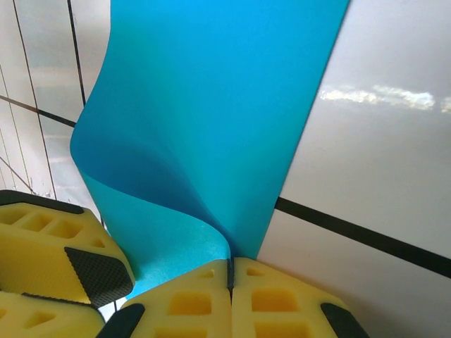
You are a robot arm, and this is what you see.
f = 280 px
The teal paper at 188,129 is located 5.0 cm from the end effector's fingertips.
